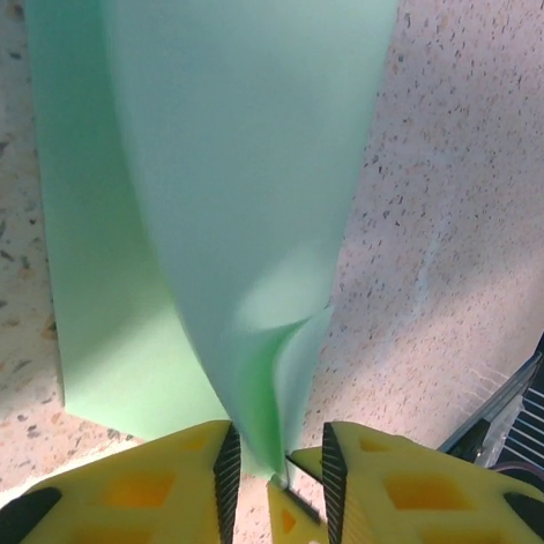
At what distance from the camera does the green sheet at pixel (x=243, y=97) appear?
10 centimeters
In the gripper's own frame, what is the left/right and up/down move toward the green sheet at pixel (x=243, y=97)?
left: 1 centimeter, up: 6 centimeters
